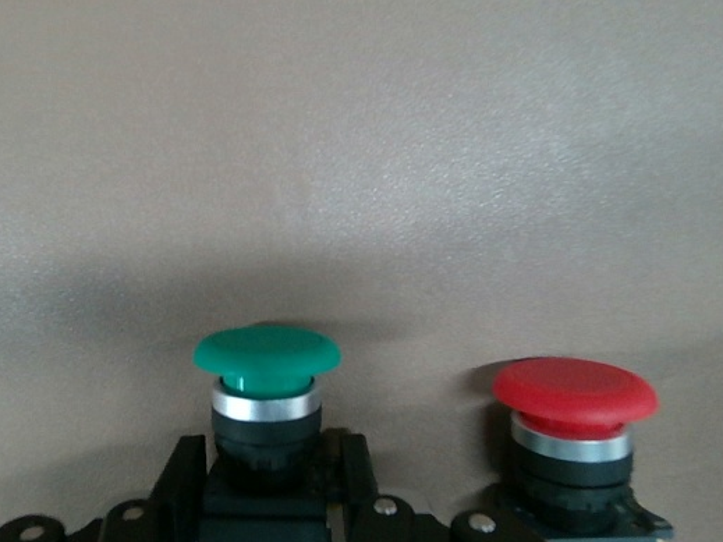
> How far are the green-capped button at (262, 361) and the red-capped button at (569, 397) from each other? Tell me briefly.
~7.6 centimeters
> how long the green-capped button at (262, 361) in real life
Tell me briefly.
around 3.7 centimeters
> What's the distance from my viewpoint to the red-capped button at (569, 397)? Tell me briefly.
Estimated at 13.3 centimeters.
